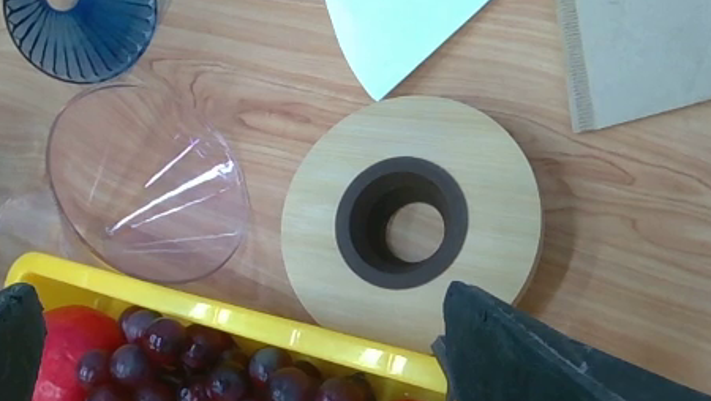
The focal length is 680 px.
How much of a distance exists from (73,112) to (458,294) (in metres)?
0.382

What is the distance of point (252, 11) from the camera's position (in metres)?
0.406

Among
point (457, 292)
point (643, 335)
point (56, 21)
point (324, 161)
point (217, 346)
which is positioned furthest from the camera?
point (56, 21)

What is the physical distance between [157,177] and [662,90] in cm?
26.9

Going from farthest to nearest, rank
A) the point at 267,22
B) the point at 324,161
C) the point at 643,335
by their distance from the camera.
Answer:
1. the point at 267,22
2. the point at 324,161
3. the point at 643,335

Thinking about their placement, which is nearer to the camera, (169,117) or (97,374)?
(97,374)

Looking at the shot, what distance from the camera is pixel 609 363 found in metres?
0.102

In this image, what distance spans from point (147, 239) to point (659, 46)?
11.02 inches

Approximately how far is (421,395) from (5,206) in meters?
0.333

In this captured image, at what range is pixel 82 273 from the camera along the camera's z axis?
33.1 cm

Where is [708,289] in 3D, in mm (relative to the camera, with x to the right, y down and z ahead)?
(135, 35, 286)

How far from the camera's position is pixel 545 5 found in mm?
338

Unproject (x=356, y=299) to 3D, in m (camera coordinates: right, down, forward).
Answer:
(-0.001, 0.045, 0.312)

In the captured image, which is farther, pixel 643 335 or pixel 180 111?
pixel 180 111

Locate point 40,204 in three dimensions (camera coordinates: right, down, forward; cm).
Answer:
(-21.7, 0.2, 44.1)

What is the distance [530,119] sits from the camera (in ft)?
1.077

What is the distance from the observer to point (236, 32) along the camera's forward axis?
0.408 meters

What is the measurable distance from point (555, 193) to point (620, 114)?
4.2 centimetres

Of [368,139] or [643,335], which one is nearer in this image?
[643,335]

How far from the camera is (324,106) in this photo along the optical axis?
14.64 inches

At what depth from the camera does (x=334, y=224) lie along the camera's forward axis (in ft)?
1.066

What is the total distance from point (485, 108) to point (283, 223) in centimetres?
11.1

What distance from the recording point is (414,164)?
316 mm
